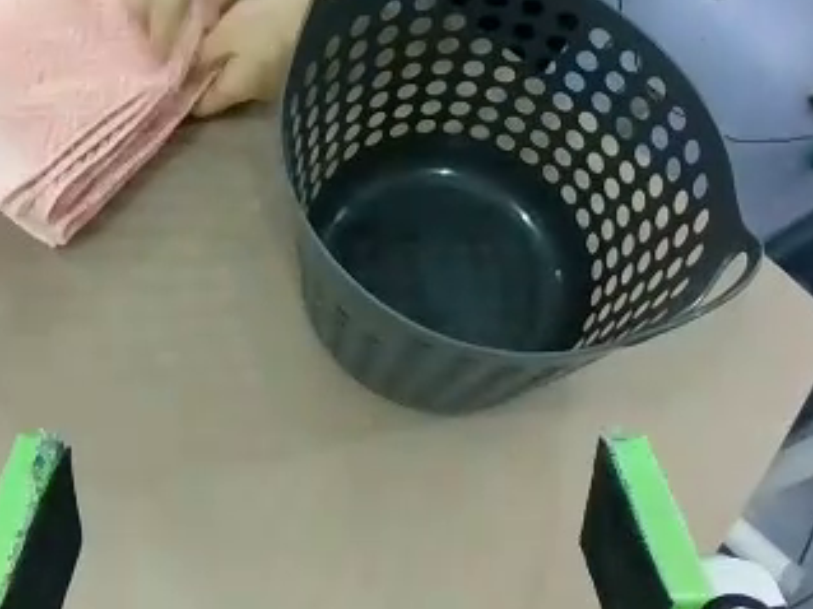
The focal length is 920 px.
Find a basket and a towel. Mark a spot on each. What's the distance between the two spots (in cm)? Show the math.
Basket: pixel (513, 189), depth ~ 65.3 cm
Towel: pixel (31, 80), depth ~ 62.4 cm
Gap across the image ~ 35.0 cm
Depth gap = 65.3 - 62.4 = 2.9 cm
Straight-line distance = sqrt(gap across the image**2 + depth gap**2) = sqrt(35.0**2 + 2.9**2) = 35.1 cm
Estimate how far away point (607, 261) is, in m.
0.584
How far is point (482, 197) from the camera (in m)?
0.663
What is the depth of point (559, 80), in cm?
56.7
